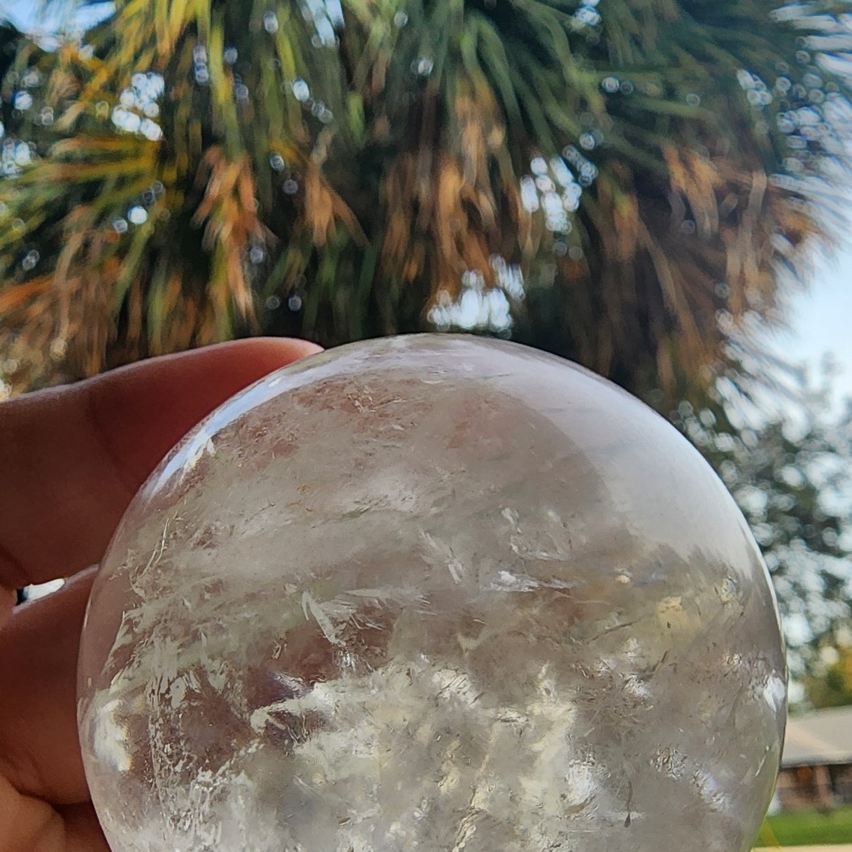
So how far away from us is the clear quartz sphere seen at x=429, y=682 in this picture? 11.5 cm
